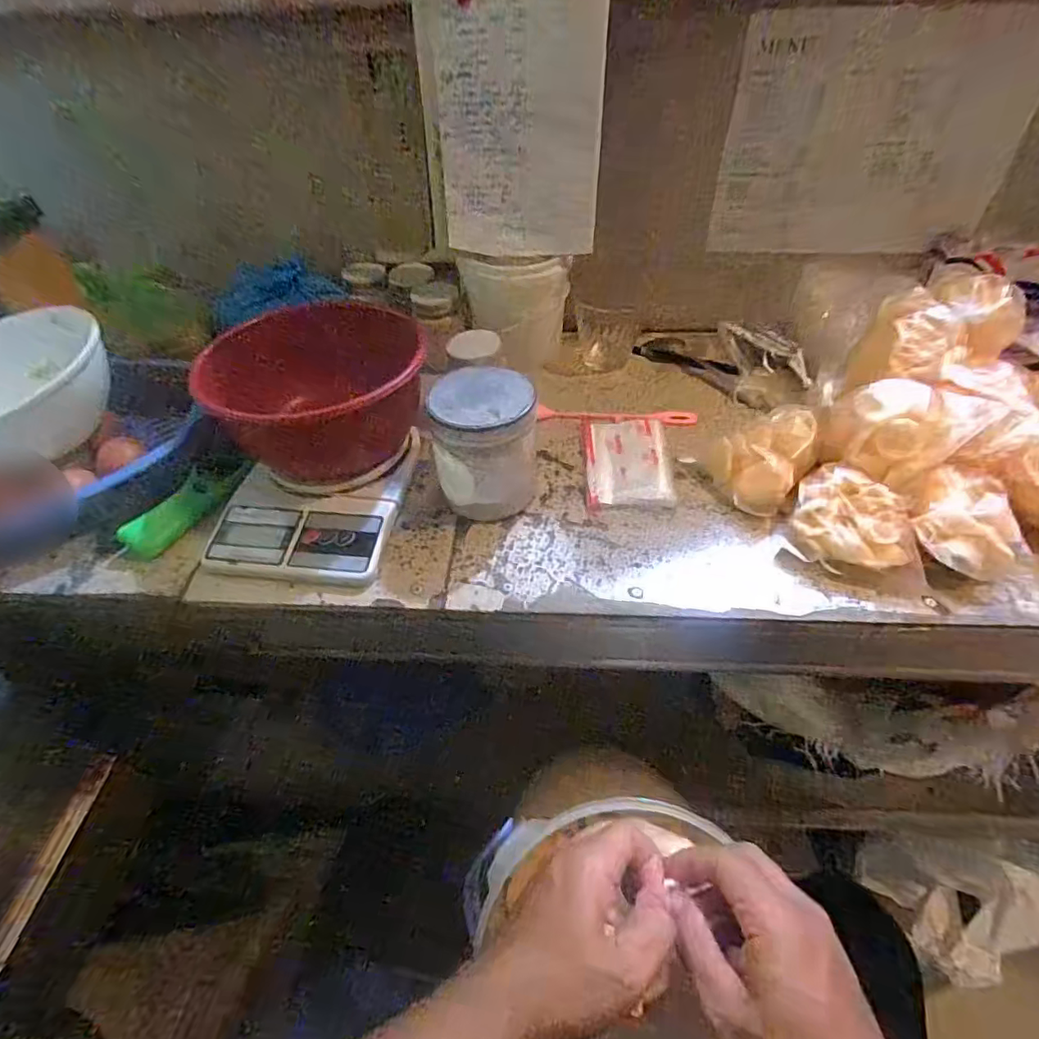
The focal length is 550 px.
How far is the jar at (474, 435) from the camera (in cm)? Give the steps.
Edge pixels: (481, 366), (481, 522)
True span ≈ 13.5 cm
Apparent span = 522 − 366 = 156 px
Distance = focal length × true span ÷ apparent span = 550 × 13.5 ÷ 156 = 47.6 cm
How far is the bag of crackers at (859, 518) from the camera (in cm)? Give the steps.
Edge pixels: (784, 529), (914, 530)
True span ≈ 10.2 cm
Apparent span = √((914 − 784)² + (530 − 529)²) = 130 px
Distance = focal length × true span ÷ apparent span = 550 × 10.2 ÷ 130 = 43.2 cm
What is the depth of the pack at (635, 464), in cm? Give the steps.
Edge pixels: (584, 464), (671, 464)
True span ≈ 8.4 cm
Apparent span = 671 − 584 = 87 px
Distance = focal length × true span ÷ apparent span = 550 × 8.4 ÷ 87 = 53.1 cm
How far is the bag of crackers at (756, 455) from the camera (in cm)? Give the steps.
Edge pixels: (772, 410), (772, 517)
True span ≈ 9.3 cm
Apparent span = 517 − 410 = 107 px
Distance = focal length × true span ÷ apparent span = 550 × 9.3 ÷ 107 = 47.8 cm
